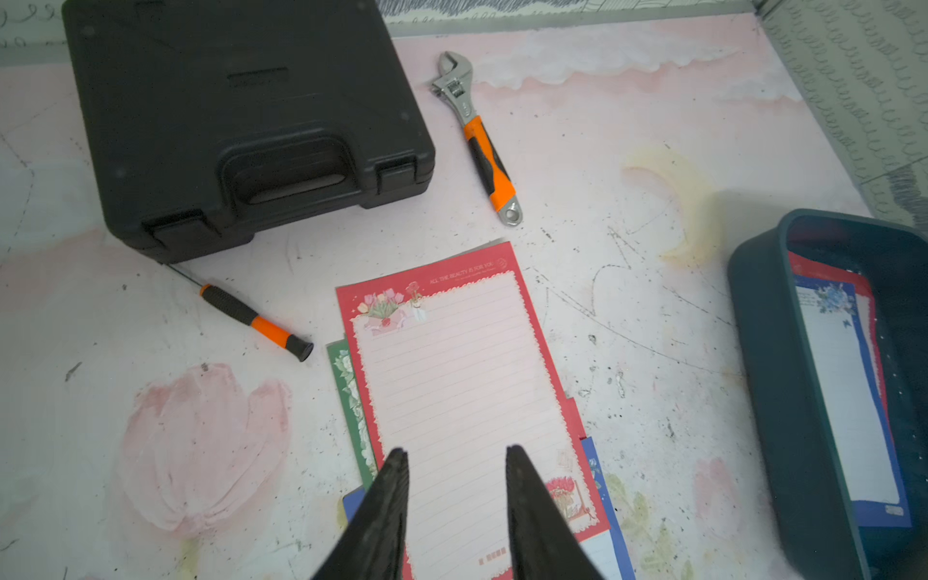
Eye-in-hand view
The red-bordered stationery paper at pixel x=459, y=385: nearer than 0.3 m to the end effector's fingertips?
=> Yes.
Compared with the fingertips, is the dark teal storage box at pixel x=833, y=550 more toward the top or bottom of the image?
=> Bottom.
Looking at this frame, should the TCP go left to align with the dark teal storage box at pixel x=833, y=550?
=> No.
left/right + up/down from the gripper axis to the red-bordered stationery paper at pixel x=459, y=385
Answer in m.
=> right 0.002; down 0.116
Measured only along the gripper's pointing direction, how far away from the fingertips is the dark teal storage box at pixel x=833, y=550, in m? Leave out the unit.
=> 0.081
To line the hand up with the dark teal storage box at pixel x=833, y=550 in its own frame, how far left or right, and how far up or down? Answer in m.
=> right 0.305; down 0.214
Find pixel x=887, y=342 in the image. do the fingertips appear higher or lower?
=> Lower.
